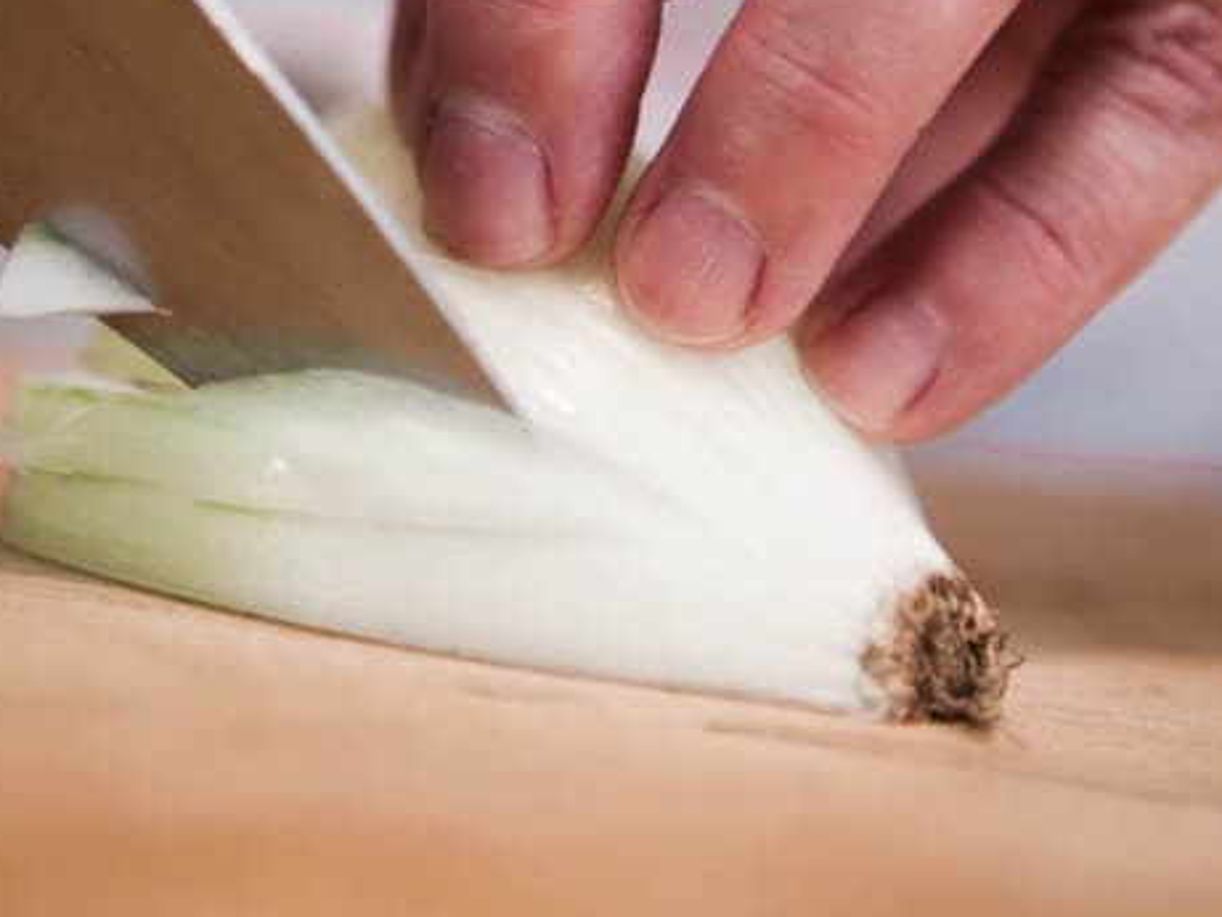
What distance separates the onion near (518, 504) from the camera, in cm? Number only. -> 25.1
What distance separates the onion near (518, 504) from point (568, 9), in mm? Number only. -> 42
